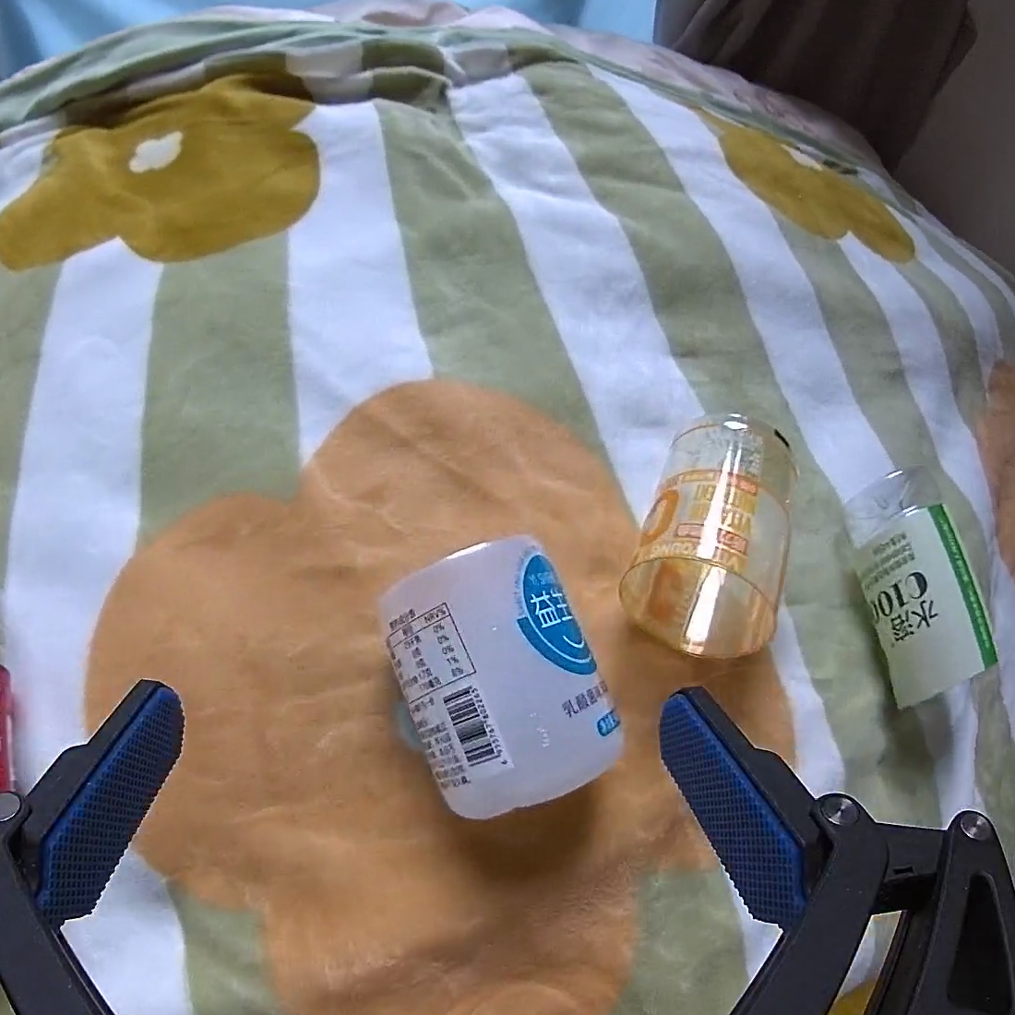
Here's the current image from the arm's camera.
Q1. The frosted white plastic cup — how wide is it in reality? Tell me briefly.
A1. Looks like 5.8 cm.

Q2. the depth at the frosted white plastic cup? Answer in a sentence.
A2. It's roughly 15.6 cm from the lens.

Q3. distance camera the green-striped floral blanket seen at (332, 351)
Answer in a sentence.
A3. The green-striped floral blanket sits about 26.3 cm away.

